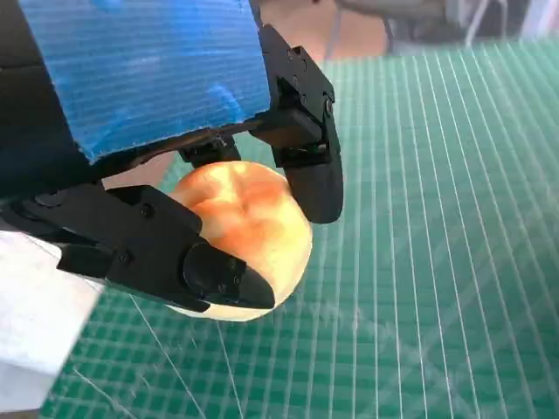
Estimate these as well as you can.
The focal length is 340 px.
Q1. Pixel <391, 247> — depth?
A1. Relative to the camera, pixel <391, 247> sits at a depth of 19.7cm.

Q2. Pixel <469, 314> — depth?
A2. Relative to the camera, pixel <469, 314> sits at a depth of 16.3cm.

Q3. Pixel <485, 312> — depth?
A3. Relative to the camera, pixel <485, 312> sits at a depth of 16.3cm.

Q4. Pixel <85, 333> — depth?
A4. Relative to the camera, pixel <85, 333> sits at a depth of 19.5cm.

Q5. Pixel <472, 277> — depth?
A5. Relative to the camera, pixel <472, 277> sits at a depth of 17.6cm.

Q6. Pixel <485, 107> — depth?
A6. Relative to the camera, pixel <485, 107> sits at a depth of 26.4cm.

